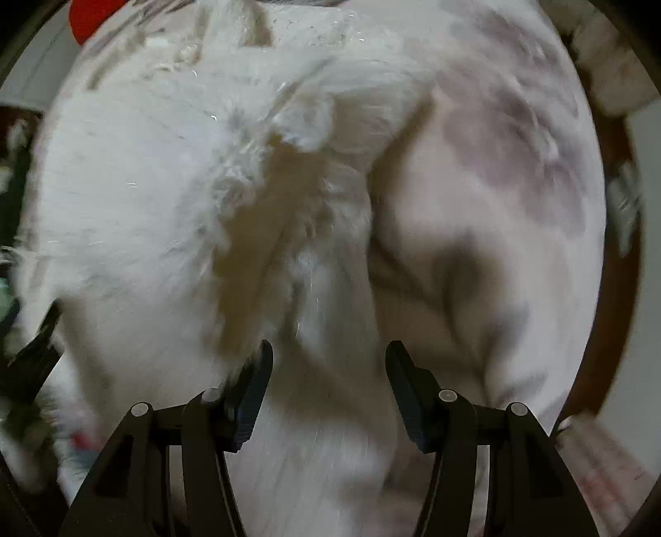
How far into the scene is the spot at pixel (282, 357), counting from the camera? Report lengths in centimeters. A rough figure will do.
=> 12
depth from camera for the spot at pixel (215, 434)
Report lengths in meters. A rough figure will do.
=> 0.06
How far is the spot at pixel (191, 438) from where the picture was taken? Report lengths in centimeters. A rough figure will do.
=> 5
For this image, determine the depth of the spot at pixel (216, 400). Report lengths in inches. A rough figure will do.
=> 3
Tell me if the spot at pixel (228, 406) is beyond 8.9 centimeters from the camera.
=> No.
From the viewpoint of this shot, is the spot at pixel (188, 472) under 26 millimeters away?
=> No.
